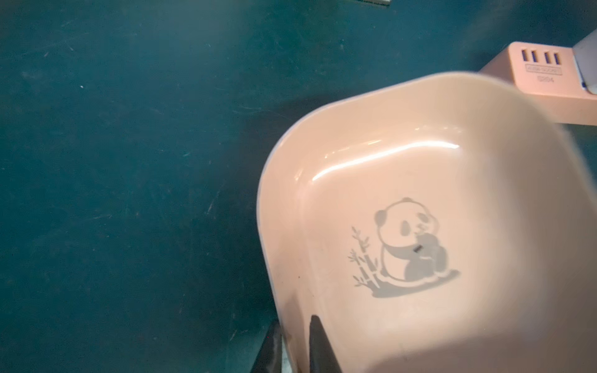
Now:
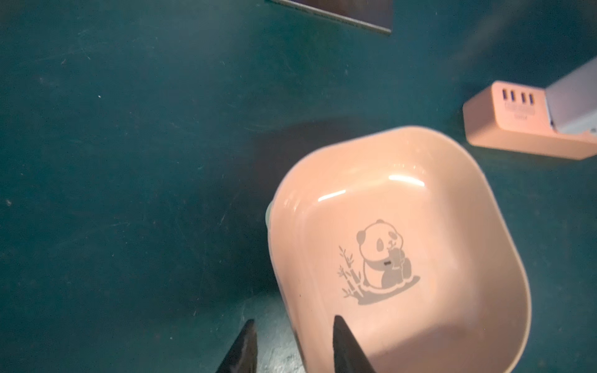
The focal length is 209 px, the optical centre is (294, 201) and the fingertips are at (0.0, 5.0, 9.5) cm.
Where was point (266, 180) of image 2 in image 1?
[257, 165]
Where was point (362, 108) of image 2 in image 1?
[360, 84]
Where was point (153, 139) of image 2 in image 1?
[136, 127]
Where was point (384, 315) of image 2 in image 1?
[406, 313]
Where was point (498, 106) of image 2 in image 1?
[518, 68]
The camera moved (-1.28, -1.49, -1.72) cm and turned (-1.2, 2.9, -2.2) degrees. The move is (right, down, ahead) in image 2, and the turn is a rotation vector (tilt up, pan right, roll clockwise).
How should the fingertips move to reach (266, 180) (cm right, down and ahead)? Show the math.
In image 1: (257, 165)
Lens distortion: small
With the camera's turn undone = (257, 165) rotated by (1.2, -2.9, 2.2) degrees = (247, 158)
Shift in y = 158 - 180 = -22 px
Pixels from centre = 158 - 201 = -43 px
Depth = (focal length * move down - pixels from centre * move ahead) / shift = (209 * (-1.49) - (-43) * (-1.72)) / (-22) = (-311.41 - 73.96) / (-22) = -385.37 / (-22) = 17.5 cm
Right of the camera = (x - centre x) * depth / focal length = (266 - 294) * 17.5 / 209 = -2.3 cm
Down from the camera = (y - centre y) * depth / focal length = (180 - 201) * 17.5 / 209 = -1.8 cm
Offset = (right, down, depth) - fingertips = (-2.3, -1.8, 17.5) - (0.0, 5.0, 9.5) = (-2.3, -6.8, 8.0) cm
If I closed now, would that point be between the fingertips? no
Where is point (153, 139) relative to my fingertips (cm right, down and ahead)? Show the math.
In image 1: (136, 127)
Lens distortion: small
With the camera's turn undone = (136, 127) rotated by (1.2, -2.9, 2.2) degrees = (121, 112)
Shift in x = 121 - 153 = -32 px
Pixels from centre = 121 - 294 = -173 px
Depth = (focal length * move right - pixels from centre * move ahead) / shift = (209 * (-1.28) - (-173) * (-1.72)) / (-32) = (-267.52 - 297.56) / (-32) = -565.08 / (-32) = 17.7 cm
Right of the camera ≈ -12.0 cm
Down from the camera ≈ -5.0 cm
Offset = (right, down, depth) - fingertips = (-12.0, -5.0, 17.7) - (0.0, 5.0, 9.5) = (-12.0, -10.0, 8.2) cm
If I closed now, would that point be between the fingertips? no
